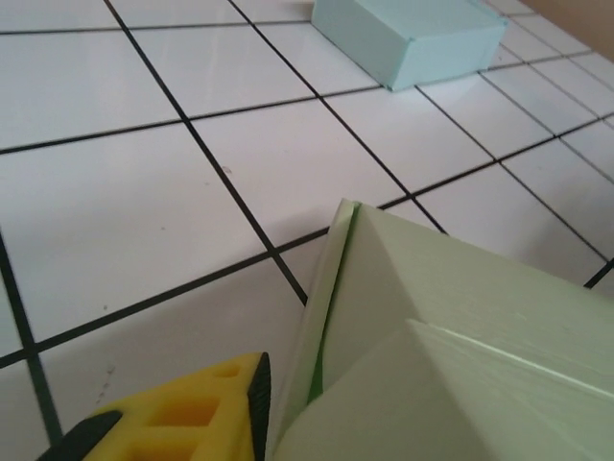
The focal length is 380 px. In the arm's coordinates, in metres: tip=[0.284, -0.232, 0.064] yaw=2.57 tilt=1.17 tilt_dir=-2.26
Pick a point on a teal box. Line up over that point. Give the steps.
Teal box: pixel (408, 42)
Going straight down, the gripper lands at: (267, 424)
Error right in the picture: about 0.077 m
Error up in the picture: about 0.247 m
Picture right, in the arm's axes = (cos(yaw), sin(yaw)) = (cos(2.57), sin(2.57)) = (-0.841, 0.541)
Picture up, in the arm's axes = (-sin(yaw), cos(yaw)) = (-0.541, -0.841)
Move = error right * picture right + error up * picture up = 0.077 * (-0.841, 0.541) + 0.247 * (-0.541, -0.841) = (-0.198, -0.166) m
Goal = tip + move = (0.284, -0.232) + (-0.198, -0.166) = (0.086, -0.398) m
Distance to move = sqrt((-0.198)^2 + (-0.166)^2) = 0.258 m
Lined up before the move (within 0.02 m)? 0.258 >= 0.02, so no
